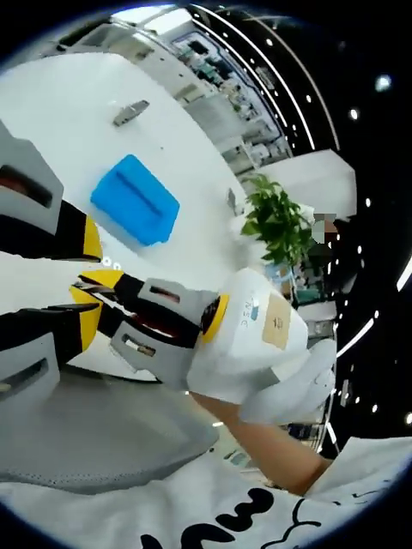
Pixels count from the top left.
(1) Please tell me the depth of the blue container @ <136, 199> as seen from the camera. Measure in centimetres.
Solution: 34.5 cm
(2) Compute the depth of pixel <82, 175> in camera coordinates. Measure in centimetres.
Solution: 24.4 cm
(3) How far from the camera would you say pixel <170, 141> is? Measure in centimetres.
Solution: 48.3 cm
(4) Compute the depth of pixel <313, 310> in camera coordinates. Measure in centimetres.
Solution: 537.2 cm
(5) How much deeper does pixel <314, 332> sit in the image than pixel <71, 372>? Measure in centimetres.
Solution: 481.2 cm
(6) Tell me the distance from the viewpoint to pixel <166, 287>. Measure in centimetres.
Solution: 15.0 cm
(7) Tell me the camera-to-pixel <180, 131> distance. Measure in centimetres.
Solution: 55.6 cm
